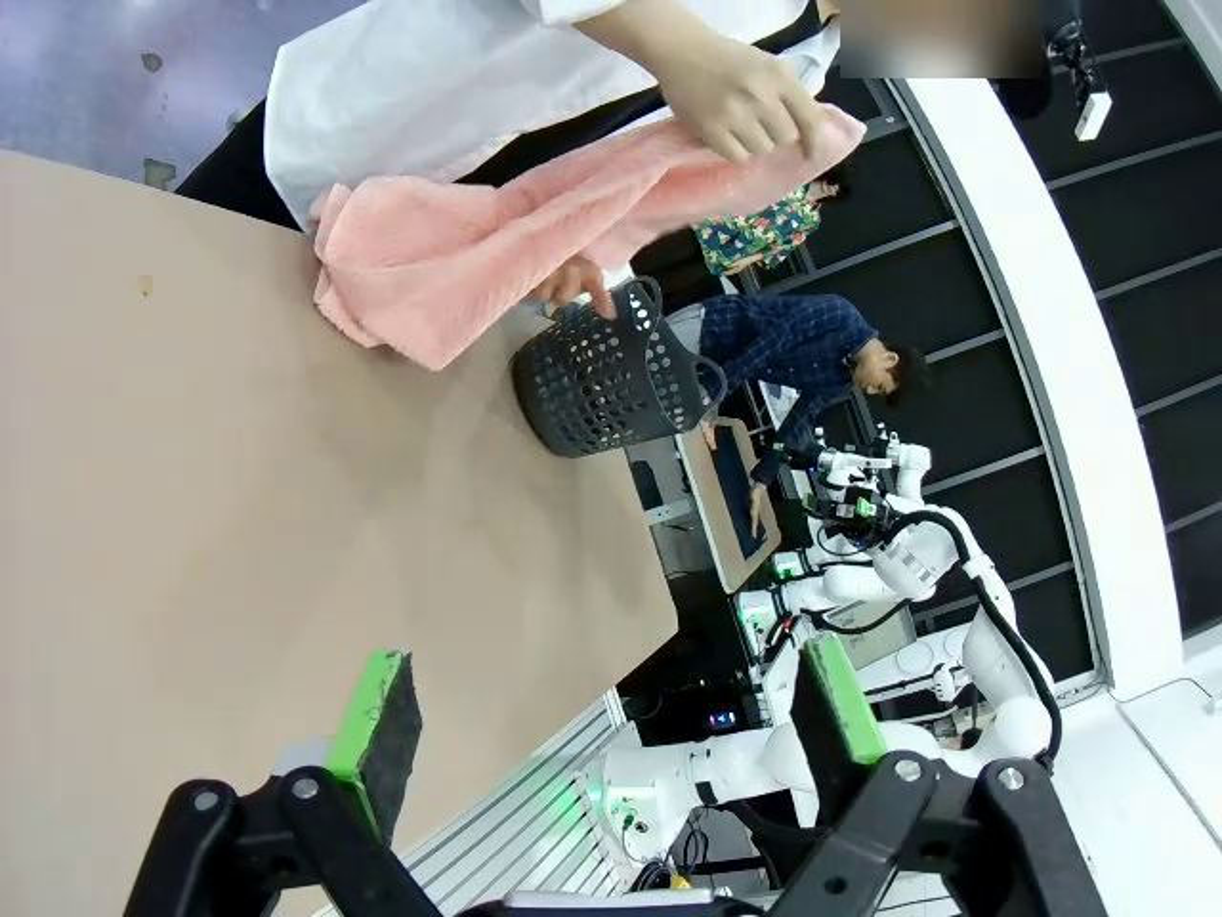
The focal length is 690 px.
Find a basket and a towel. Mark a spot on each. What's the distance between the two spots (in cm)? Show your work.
Basket: pixel (600, 383), depth ≈ 91.3 cm
Towel: pixel (426, 258), depth ≈ 66.0 cm
Offset in the image plane ≈ 19.8 cm
Depth offset = 91.3 − 66.0 = 25.3 cm
Straight-line distance = √(offset in the image plane² + depth offset²) = √(19.8² + 25.3²) = 32.1 cm
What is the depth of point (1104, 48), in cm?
343.7
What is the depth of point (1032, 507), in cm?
429.5
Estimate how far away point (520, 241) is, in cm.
62.5
